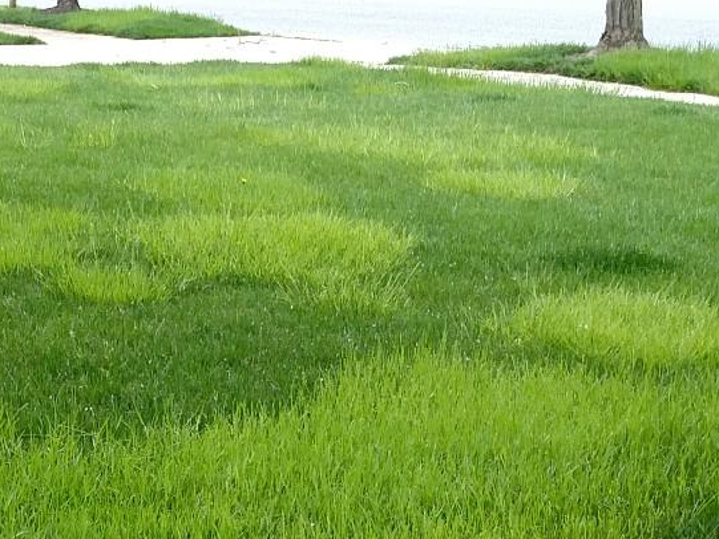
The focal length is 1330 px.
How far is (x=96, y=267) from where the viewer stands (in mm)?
4871

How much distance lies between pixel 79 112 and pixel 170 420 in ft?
18.0

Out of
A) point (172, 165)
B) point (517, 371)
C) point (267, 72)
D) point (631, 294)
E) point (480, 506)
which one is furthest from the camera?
point (267, 72)

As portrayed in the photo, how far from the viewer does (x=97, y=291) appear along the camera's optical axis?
15.2 feet

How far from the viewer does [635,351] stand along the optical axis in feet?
14.1

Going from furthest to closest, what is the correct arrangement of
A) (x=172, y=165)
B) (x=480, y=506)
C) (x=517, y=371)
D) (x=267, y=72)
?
(x=267, y=72) → (x=172, y=165) → (x=517, y=371) → (x=480, y=506)

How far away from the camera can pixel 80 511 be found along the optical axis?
301 cm

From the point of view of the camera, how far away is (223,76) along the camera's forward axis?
36.7 feet

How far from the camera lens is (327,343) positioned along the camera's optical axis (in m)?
4.29

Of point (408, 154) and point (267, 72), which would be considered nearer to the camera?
point (408, 154)

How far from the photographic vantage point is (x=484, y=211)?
6.16 metres

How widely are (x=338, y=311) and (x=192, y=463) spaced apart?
1.45m

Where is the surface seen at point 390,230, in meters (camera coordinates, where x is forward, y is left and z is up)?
(5.63, -0.13, 0.17)

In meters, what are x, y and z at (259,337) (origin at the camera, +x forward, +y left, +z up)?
(4.30, 0.32, -0.22)

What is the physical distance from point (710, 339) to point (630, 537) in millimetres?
1437

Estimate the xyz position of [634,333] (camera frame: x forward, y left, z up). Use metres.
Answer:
(4.42, -0.89, -0.21)

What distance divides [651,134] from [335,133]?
6.88ft

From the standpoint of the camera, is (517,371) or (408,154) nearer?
(517,371)

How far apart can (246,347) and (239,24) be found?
1510 centimetres

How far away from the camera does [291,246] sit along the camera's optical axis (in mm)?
5289

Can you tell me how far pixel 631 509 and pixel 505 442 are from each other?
40cm

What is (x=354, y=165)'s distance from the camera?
7.19 meters

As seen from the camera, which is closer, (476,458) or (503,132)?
(476,458)
